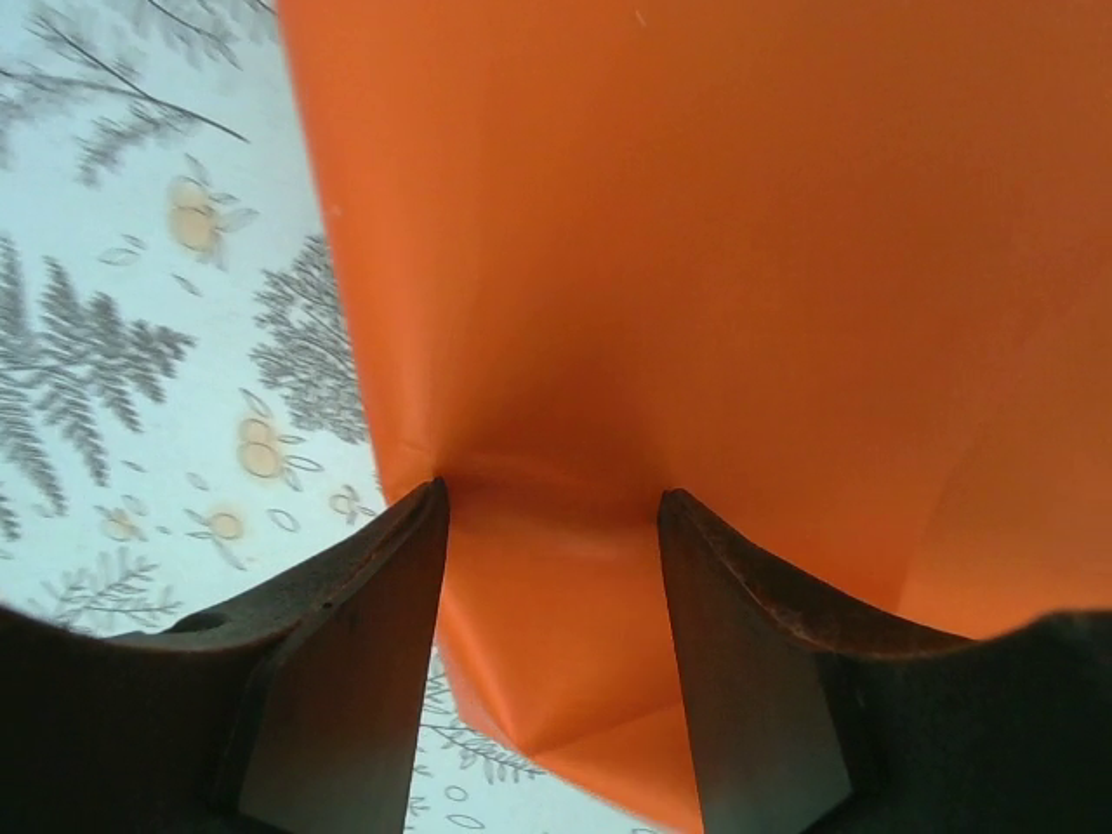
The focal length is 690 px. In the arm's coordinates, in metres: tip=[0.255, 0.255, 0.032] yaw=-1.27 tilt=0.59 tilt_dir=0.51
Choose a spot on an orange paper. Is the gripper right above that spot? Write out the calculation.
Orange paper: at (767, 256)
Spot straight below the gripper: (556, 489)
Error right in the picture ≈ 0.043 m
Error up in the picture ≈ 0.052 m
Picture right, in the arm's axes = (cos(yaw), sin(yaw)) = (cos(-1.27), sin(-1.27)) = (0.296, -0.955)
Picture up, in the arm's axes = (-sin(yaw), cos(yaw)) = (0.955, 0.296)
Move = error right * picture right + error up * picture up = 0.043 * (0.296, -0.955) + 0.052 * (0.955, 0.296) = (0.062, -0.026) m
Target = tip + move = (0.255, 0.255) + (0.062, -0.026) = (0.317, 0.229) m
Distance to move = sqrt(0.062^2 + (-0.026)^2) = 0.067 m
Lined up (within 0.02 m)? 0.067 >= 0.02, so no
